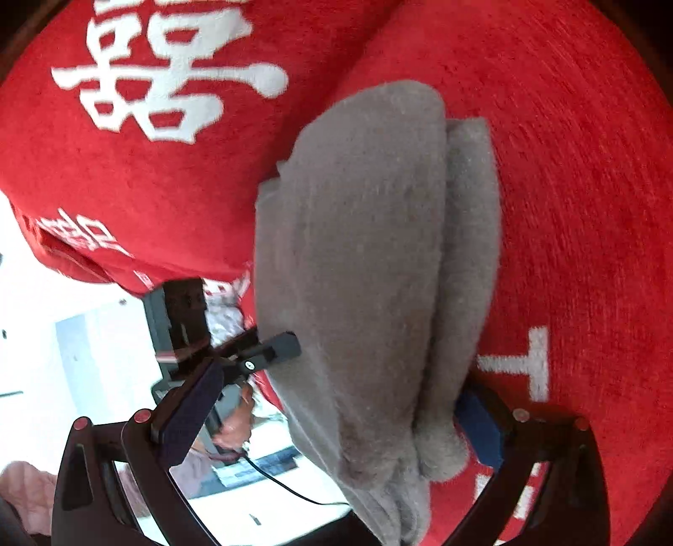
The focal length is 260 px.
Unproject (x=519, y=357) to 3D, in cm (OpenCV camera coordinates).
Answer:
(6.5, 2.5, 6.9)

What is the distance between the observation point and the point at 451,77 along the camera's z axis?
2.76 inches

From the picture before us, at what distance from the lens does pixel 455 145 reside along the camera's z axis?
0.238 feet

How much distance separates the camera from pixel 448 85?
72mm

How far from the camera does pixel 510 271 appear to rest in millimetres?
70

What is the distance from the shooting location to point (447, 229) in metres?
0.080

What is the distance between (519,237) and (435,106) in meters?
0.052

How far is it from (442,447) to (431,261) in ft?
0.260

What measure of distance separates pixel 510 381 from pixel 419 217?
0.068 metres

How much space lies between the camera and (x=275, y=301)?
0.680 feet

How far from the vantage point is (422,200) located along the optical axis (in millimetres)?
81

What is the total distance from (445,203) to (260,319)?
191 millimetres

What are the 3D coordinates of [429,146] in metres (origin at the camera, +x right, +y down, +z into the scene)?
(0.033, -0.046, 0.073)

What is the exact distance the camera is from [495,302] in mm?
77

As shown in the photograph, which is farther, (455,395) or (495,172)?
(455,395)

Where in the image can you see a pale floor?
[63, 315]

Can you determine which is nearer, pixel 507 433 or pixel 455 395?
pixel 507 433
